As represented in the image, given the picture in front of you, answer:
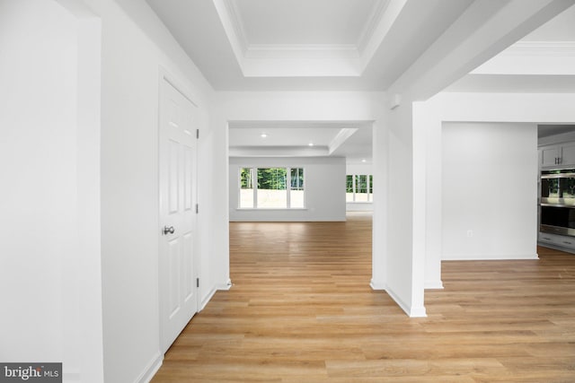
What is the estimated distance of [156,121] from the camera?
192 cm

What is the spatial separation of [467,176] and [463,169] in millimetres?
146

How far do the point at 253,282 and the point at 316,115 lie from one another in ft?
7.76

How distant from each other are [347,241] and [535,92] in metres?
4.33

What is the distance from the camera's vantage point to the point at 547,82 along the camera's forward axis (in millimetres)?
2980

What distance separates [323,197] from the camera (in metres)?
10.3

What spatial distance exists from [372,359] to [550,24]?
3175mm

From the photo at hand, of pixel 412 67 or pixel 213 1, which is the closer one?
pixel 213 1

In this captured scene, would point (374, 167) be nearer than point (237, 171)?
Yes

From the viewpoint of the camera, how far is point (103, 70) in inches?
53.6

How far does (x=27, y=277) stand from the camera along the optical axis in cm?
153

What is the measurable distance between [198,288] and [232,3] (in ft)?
8.61

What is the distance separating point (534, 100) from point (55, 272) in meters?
5.03

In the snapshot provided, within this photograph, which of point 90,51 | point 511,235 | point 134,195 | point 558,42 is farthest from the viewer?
point 511,235

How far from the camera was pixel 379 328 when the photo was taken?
246 centimetres

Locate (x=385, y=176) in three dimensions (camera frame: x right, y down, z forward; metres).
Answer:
(1.24, -0.19, 3.37)

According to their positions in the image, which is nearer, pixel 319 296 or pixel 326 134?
pixel 319 296

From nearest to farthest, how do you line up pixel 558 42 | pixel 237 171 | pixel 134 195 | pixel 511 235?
pixel 134 195 → pixel 558 42 → pixel 511 235 → pixel 237 171

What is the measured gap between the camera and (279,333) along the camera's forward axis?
238 cm

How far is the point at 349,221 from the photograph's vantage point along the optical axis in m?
10.4

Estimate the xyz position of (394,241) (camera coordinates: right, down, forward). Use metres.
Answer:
(1.26, 0.59, 3.13)

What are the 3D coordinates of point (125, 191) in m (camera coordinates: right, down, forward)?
(-0.94, 0.00, 1.55)

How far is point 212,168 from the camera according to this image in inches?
129
